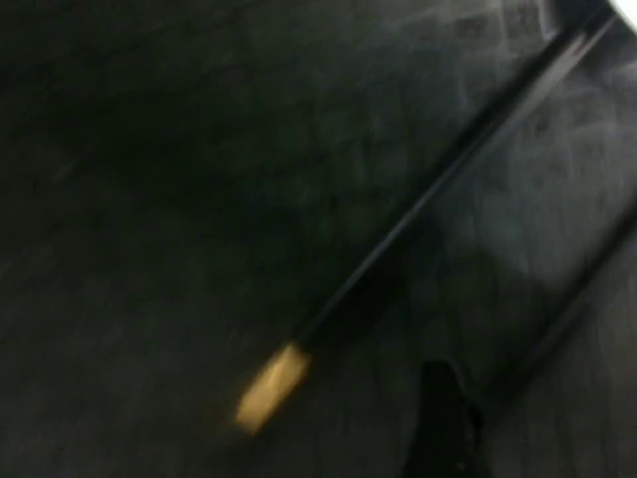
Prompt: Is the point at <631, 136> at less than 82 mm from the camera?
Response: No.

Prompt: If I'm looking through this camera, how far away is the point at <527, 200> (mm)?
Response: 148 mm.

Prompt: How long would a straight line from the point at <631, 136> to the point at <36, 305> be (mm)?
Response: 153 mm.

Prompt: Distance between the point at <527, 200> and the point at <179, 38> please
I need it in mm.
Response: 92 mm.

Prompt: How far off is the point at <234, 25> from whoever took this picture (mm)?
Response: 141 mm.

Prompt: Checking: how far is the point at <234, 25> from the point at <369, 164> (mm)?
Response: 45 mm.

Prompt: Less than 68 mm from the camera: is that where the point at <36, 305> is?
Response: No.

